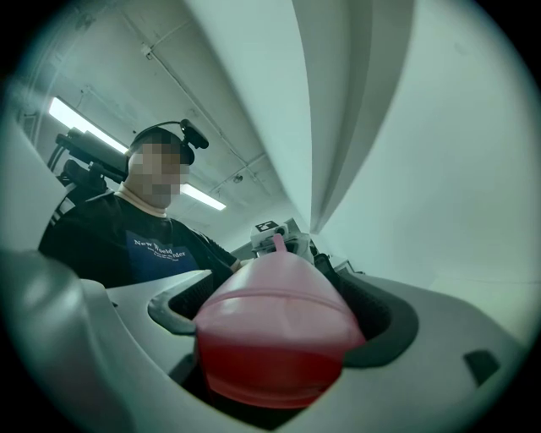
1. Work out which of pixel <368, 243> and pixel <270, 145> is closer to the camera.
pixel <368, 243>
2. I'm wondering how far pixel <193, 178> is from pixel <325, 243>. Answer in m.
2.97 m
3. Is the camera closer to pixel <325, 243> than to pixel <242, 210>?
yes
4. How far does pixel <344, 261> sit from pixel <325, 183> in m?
1.19 m
